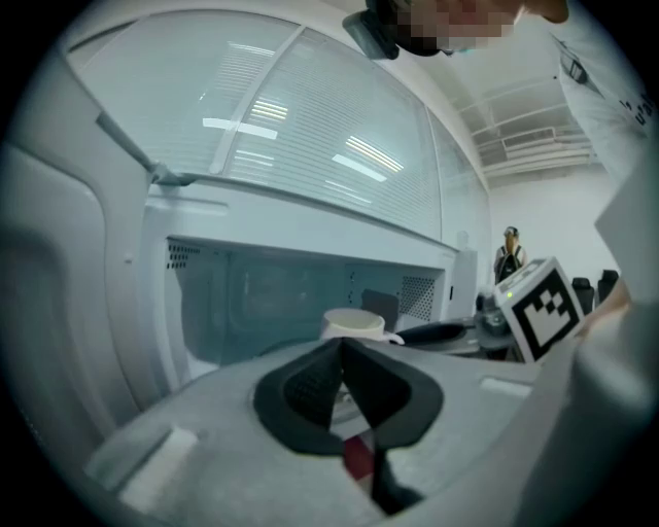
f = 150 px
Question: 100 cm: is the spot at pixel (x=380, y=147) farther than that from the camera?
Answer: no

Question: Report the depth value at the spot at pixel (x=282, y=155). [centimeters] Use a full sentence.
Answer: In camera coordinates, the spot at pixel (x=282, y=155) has a depth of 41.0 cm.

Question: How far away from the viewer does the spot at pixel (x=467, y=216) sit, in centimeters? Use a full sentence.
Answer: Looking through the camera, the spot at pixel (x=467, y=216) is about 122.2 cm away.

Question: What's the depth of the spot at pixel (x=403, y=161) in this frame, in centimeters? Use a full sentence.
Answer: The depth of the spot at pixel (x=403, y=161) is 70.1 cm.

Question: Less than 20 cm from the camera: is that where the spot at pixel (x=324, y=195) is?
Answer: no

